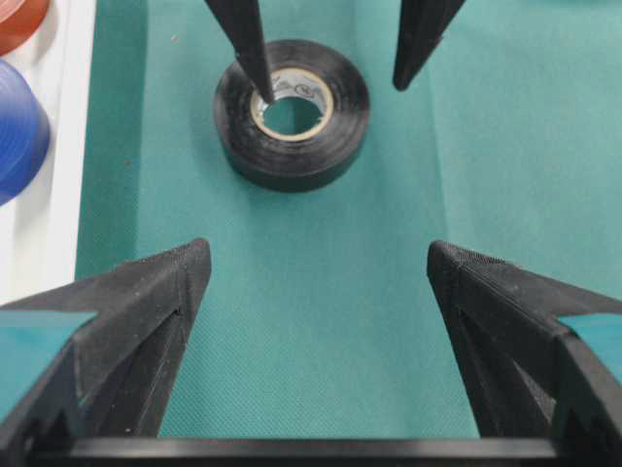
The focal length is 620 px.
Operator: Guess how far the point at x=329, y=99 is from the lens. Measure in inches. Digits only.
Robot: 10.9
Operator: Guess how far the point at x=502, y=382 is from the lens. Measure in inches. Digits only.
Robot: 5.0
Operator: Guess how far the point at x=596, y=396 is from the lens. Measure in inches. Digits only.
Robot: 3.3
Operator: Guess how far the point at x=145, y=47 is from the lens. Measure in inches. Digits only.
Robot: 12.0
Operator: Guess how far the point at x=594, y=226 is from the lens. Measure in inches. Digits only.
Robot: 10.9
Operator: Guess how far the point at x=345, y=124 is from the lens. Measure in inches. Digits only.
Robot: 10.7
